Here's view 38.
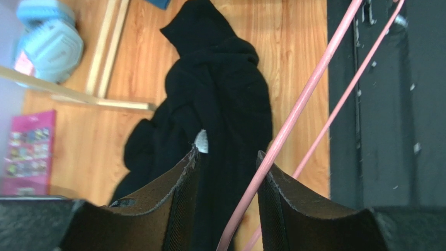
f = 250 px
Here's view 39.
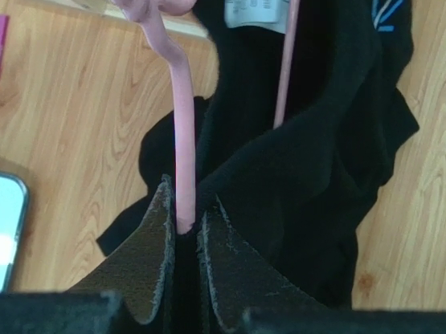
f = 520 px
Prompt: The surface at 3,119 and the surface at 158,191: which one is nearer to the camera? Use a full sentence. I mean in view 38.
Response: Looking at the surface at 3,119 and the surface at 158,191, the camera sits closer to the surface at 158,191.

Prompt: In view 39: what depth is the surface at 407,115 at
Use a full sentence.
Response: From the lens, the surface at 407,115 is about 0.411 m away.

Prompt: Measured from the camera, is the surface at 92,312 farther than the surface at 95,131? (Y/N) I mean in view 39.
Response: N

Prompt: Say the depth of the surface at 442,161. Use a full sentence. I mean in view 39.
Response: The range from the camera to the surface at 442,161 is 0.411 m.

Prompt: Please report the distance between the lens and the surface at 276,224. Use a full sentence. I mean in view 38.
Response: The estimated depth of the surface at 276,224 from the camera is 0.085 m.

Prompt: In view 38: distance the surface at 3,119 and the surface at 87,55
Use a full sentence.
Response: The distance of the surface at 3,119 from the surface at 87,55 is about 0.254 m.

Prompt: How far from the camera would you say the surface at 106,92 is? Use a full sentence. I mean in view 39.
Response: In camera coordinates, the surface at 106,92 has a depth of 0.539 m.

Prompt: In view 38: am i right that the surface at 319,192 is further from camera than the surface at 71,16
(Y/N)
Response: N

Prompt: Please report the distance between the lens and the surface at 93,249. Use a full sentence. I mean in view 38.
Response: Looking through the camera, the surface at 93,249 is about 0.040 m away.

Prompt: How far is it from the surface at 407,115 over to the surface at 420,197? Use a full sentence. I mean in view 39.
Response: The actual distance between the surface at 407,115 and the surface at 420,197 is close to 0.064 m.

